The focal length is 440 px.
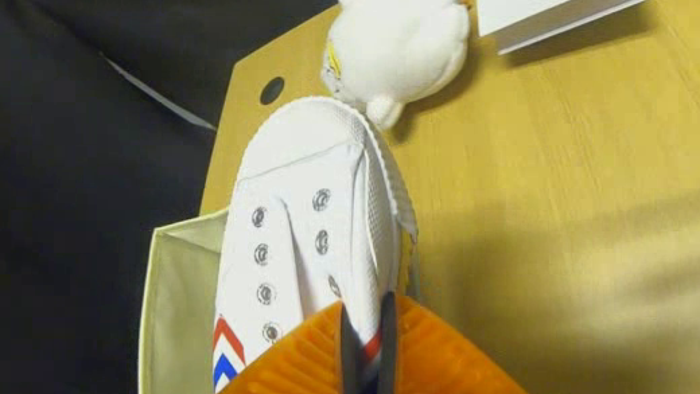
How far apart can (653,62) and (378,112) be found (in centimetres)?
28.4

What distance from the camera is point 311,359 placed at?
0.113 m

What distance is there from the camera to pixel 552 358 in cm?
30.3

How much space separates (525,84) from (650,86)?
0.130 metres

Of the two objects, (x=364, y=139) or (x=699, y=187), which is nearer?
(x=364, y=139)

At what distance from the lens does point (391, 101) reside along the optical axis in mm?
446

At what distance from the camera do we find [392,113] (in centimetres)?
44.9

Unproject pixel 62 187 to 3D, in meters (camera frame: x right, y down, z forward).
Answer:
(-0.628, 0.003, 0.824)

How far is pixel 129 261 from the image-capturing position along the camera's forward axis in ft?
3.047

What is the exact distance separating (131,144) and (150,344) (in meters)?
0.766

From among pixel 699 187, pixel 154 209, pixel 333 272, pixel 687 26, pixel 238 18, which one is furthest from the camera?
pixel 154 209

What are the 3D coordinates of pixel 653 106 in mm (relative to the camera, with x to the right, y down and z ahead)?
(262, -78, 309)

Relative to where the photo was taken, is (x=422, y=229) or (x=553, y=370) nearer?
(x=553, y=370)

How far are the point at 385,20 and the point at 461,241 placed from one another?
0.259 m

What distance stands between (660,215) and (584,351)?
0.133m

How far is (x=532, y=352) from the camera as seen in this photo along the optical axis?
0.316 meters

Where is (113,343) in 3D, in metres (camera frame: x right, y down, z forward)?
(-0.525, 0.400, 0.847)

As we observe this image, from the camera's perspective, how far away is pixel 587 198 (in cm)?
33.0

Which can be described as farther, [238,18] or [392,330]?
[238,18]

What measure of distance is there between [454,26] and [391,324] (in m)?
0.365

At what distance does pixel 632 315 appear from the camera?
0.901ft

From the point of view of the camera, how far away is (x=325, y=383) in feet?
0.336

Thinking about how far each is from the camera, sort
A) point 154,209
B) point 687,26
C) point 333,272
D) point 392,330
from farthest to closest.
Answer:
point 154,209
point 687,26
point 333,272
point 392,330
